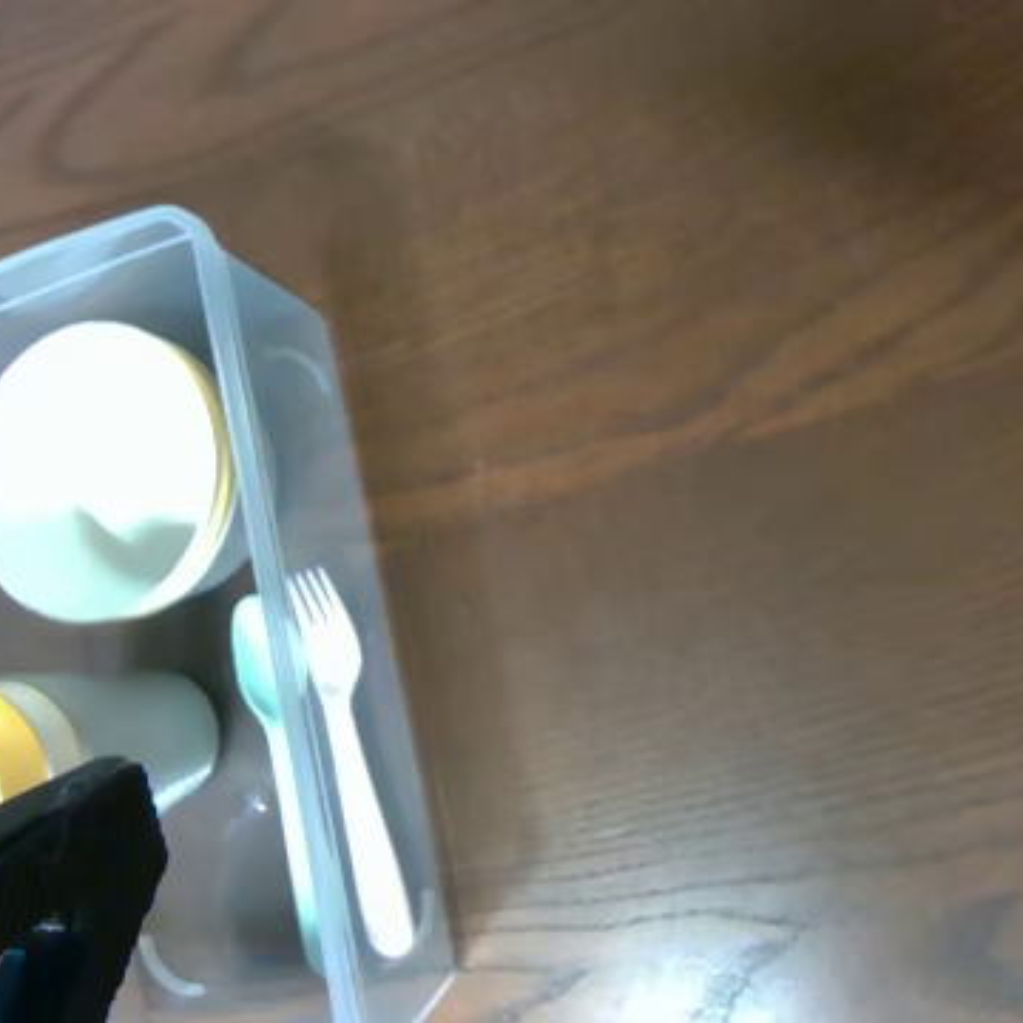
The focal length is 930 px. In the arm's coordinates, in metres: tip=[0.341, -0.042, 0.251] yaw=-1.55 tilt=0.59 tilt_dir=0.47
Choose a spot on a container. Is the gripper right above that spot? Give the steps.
Container: pixel (29, 271)
Spot straight below the gripper: (784, 668)
Offset right in the image ≈ -0.261 m
Offset up in the image ≈ 0.143 m
Image right, in the arm's axes = (cos(yaw), sin(yaw)) = (cos(-1.55), sin(-1.55)) = (0.021, -1.000)
Image up, in the arm's axes = (-sin(yaw), cos(yaw)) = (1.000, 0.021)
Move = offset right · image right + offset up · image up = -0.261 · (0.021, -1.000) + 0.143 · (1.000, 0.021) = (0.138, 0.264) m
New position = tip + move = (0.341, -0.042) + (0.138, 0.264) = (0.479, 0.222) m
Distance to move = √(0.138² + 0.264²) = 0.298 m
Lined up (within 0.02 m)? 0.298 ≥ 0.02, so no
